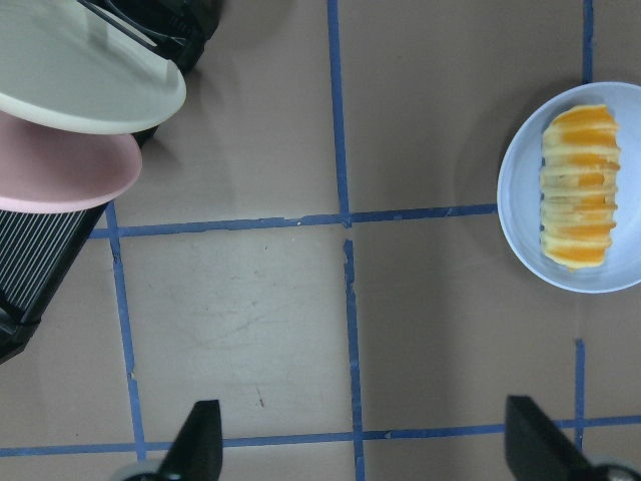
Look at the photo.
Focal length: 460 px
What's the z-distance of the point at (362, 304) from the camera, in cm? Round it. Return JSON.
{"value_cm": 48}

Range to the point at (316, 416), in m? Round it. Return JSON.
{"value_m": 0.50}

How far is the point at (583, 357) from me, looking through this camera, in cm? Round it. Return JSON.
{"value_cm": 49}

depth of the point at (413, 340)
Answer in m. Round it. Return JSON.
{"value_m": 0.49}

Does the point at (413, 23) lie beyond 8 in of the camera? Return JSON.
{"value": true}

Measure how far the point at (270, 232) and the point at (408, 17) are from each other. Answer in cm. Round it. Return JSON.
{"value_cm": 25}

